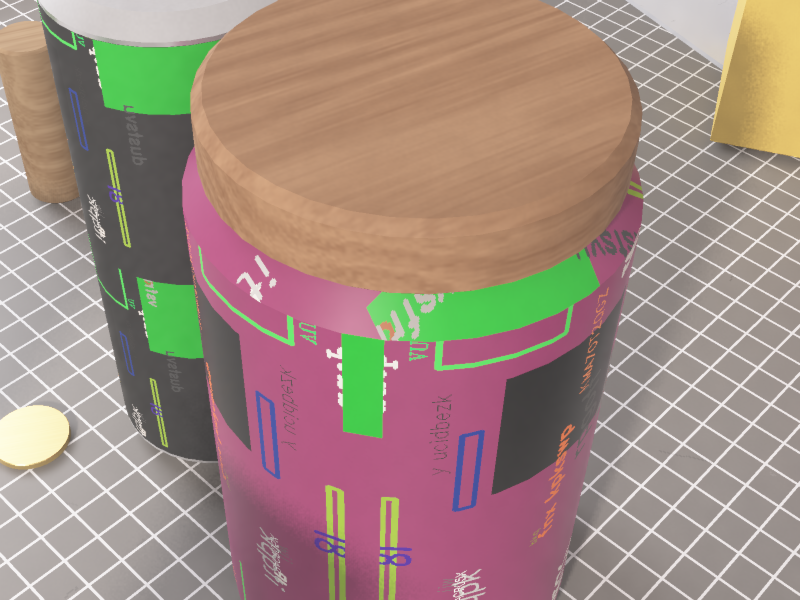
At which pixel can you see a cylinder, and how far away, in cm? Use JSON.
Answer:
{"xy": [36, 112], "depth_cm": 35.4}

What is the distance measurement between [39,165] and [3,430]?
0.326ft

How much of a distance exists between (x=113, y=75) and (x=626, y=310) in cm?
18.7

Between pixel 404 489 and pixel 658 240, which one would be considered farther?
pixel 658 240

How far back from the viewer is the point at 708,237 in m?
0.376

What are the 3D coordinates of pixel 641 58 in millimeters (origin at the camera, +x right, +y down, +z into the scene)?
(96, -96, 453)

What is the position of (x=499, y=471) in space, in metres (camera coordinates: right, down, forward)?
(0.018, 0.030, 0.201)

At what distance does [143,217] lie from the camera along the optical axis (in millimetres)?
243

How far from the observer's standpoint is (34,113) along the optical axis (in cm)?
35.4

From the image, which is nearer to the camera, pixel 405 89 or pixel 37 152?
pixel 405 89

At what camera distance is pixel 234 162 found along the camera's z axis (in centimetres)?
17.3

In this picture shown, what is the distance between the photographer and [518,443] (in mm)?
199

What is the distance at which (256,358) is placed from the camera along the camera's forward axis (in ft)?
0.624

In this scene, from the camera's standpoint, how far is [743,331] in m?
0.345

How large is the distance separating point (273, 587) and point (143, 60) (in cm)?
11.1

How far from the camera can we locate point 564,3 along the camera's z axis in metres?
0.483

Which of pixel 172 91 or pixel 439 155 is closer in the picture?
pixel 439 155
